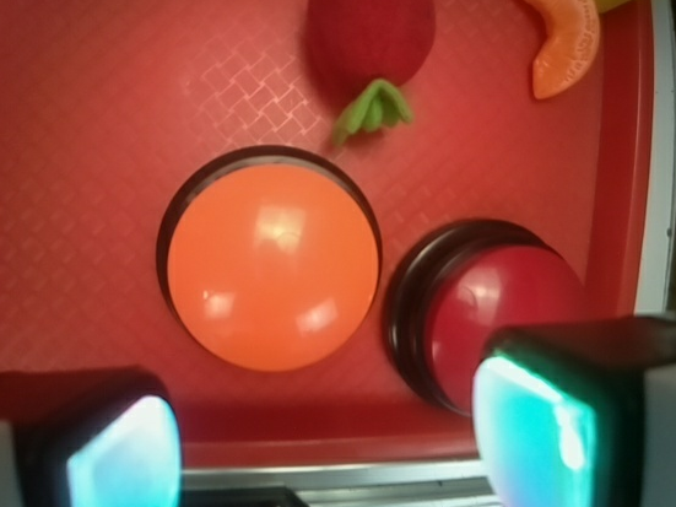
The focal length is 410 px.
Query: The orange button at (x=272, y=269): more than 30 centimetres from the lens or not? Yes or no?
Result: No.
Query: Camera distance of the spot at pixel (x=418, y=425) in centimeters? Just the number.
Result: 18.0
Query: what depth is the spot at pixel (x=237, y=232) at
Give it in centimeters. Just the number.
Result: 13.1
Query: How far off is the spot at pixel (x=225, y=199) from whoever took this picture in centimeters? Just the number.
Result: 13.1
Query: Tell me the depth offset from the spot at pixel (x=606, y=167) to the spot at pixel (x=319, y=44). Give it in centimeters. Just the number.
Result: -5.1
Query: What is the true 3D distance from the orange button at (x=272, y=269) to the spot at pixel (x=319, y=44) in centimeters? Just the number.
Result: 7.9
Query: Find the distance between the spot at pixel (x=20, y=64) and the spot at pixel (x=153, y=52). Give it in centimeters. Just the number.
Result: 5.1
